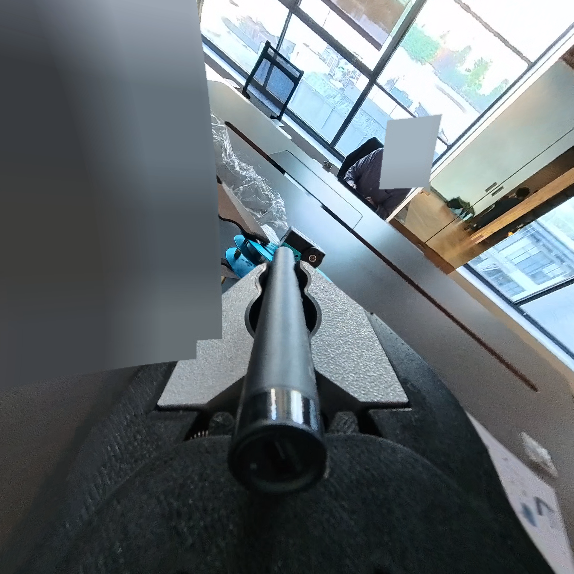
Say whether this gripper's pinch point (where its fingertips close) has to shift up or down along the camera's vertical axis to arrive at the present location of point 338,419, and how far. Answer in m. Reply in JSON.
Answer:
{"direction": "down", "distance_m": 0.046}

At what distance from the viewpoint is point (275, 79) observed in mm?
2220

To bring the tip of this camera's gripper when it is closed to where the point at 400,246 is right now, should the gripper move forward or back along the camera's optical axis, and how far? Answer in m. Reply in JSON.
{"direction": "forward", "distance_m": 0.462}

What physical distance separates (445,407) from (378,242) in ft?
1.81

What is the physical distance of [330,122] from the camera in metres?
3.18

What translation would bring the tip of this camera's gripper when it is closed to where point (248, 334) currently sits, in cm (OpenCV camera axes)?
(-1.2, 3.0, -6.8)

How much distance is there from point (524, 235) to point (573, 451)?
11.476 feet

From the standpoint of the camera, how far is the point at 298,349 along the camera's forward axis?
6.6 cm

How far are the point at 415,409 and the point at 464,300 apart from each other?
0.70 meters

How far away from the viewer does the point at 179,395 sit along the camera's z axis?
0.215 feet

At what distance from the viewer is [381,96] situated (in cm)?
279.4

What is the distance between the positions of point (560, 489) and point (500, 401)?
13.4 cm

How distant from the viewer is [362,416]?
0.206 ft

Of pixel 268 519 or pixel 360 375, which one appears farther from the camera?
pixel 360 375

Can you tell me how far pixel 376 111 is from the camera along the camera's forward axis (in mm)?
2894

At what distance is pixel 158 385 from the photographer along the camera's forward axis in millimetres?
68

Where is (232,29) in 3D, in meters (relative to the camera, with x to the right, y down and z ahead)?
(-0.700, -3.320, 3.108)

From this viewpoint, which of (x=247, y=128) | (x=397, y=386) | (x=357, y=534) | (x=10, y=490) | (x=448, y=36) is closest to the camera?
(x=357, y=534)

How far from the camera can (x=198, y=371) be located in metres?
0.07

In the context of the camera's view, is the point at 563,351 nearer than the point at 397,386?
No

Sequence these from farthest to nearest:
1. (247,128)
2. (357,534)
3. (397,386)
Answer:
(247,128), (397,386), (357,534)

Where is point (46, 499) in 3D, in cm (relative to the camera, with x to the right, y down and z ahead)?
(-15.1, 13.3, 15.1)

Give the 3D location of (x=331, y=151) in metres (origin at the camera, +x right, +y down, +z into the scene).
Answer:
(0.606, -1.860, 3.310)

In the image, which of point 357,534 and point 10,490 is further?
point 10,490

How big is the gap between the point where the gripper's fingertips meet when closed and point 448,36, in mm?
3599

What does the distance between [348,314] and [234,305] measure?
4.6 centimetres

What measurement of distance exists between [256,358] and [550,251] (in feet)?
13.97
